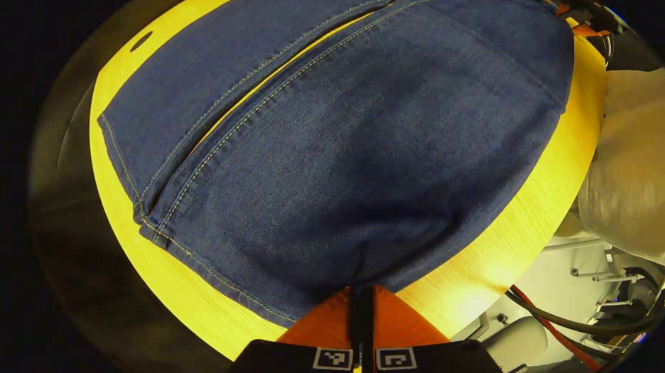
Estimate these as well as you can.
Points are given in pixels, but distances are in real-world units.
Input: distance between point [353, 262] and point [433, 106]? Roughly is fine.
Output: About 11 centimetres apart.
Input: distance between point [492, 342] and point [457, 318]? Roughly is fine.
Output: About 40 centimetres apart.
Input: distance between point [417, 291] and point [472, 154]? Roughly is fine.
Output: About 10 centimetres apart.
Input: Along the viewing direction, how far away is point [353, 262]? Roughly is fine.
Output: It's about 12 centimetres away.
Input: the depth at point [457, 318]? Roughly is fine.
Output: The depth is 11 centimetres.
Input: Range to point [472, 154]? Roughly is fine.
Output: It's about 11 centimetres away.
